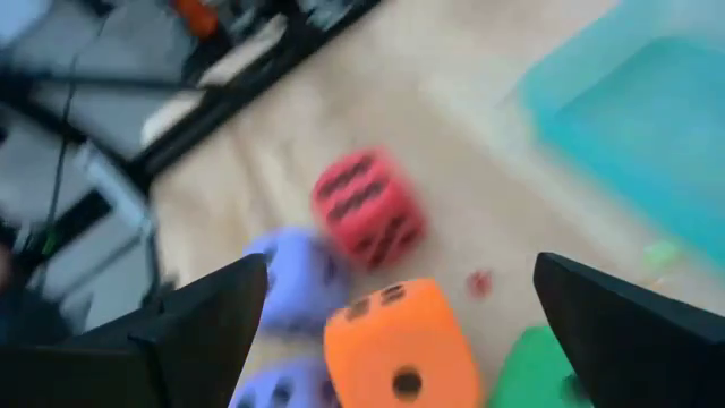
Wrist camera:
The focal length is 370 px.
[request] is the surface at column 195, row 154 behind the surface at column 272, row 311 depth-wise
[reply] yes
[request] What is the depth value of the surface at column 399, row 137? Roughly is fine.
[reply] 44 cm
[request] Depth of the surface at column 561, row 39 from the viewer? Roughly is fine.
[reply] 40 cm
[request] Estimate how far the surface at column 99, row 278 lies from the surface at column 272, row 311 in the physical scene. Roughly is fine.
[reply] 41 cm
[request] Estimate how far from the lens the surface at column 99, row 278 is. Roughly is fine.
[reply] 55 cm
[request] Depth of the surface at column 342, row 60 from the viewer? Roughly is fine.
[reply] 56 cm
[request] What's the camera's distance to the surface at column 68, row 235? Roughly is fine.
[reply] 63 cm
